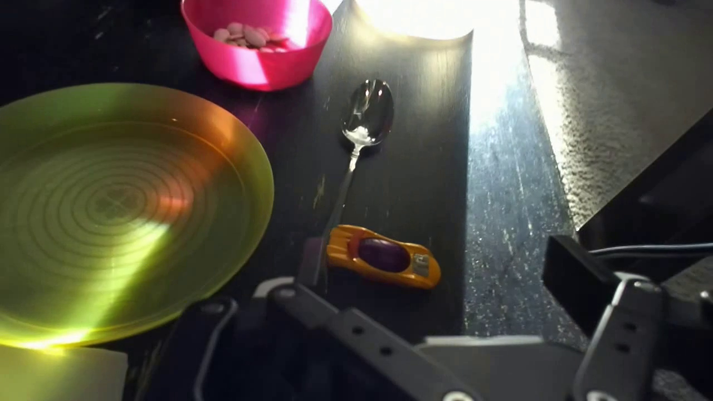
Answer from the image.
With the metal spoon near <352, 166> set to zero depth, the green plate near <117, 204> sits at -6.5 cm.
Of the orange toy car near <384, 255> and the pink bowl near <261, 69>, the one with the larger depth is the pink bowl.
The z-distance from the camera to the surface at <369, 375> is 8.0 cm.
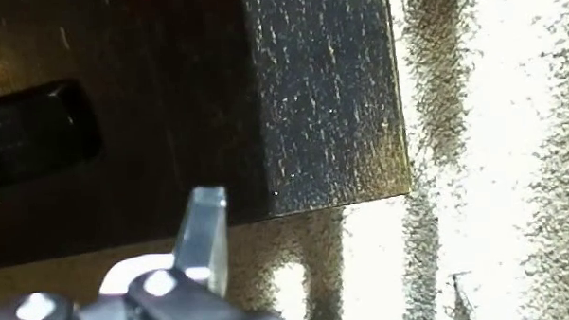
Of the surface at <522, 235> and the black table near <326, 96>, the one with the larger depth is the surface at <522, 235>.
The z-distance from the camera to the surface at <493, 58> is 87.6 cm.
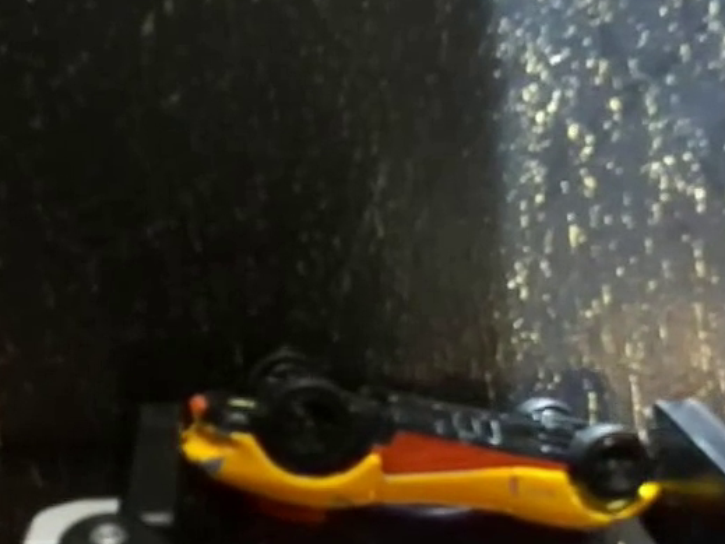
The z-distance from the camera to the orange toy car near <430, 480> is 15.1 cm.
